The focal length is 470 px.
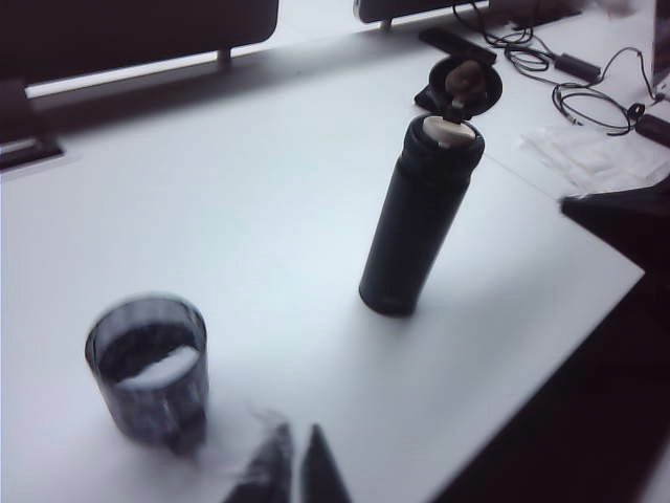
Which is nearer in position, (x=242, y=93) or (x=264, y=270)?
(x=264, y=270)

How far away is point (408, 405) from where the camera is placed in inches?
16.95

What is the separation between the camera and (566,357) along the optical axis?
0.500 metres

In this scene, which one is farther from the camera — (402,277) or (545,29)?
(545,29)

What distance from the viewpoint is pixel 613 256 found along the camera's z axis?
0.632 m

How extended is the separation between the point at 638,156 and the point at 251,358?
2.520 ft

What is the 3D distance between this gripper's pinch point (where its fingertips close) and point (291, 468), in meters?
0.311

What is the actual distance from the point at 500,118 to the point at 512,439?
0.594 m

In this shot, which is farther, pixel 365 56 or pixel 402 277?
pixel 365 56

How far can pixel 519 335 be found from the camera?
1.672 ft

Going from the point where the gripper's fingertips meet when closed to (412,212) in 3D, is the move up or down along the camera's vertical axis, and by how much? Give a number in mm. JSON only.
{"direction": "up", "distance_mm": 72}

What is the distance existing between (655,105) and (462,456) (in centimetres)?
95.7

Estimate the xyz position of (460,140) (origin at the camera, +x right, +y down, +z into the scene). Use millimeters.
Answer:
(88, -84, 360)

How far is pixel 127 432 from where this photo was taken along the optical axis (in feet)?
1.186

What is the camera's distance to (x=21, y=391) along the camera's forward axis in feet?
1.244

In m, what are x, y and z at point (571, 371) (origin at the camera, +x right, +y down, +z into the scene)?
(0.233, 0.122, 0.489)

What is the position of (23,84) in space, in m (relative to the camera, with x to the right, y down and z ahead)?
(-0.401, -0.211, 0.596)

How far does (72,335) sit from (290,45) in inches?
26.92

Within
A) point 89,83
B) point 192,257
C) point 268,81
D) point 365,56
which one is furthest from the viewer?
point 365,56

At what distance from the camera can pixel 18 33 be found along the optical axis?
0.571 metres

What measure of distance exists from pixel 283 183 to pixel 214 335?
0.244 metres

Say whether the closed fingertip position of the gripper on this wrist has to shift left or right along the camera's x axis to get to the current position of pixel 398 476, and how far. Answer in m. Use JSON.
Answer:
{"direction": "right", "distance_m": 0.053}

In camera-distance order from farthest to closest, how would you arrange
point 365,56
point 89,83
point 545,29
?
point 545,29 > point 365,56 > point 89,83

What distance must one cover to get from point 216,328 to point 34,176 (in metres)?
0.299

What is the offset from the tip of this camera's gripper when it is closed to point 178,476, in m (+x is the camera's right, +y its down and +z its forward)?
(-0.114, 0.129, 0.262)

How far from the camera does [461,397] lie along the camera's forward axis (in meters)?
0.445

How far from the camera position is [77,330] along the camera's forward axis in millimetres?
425
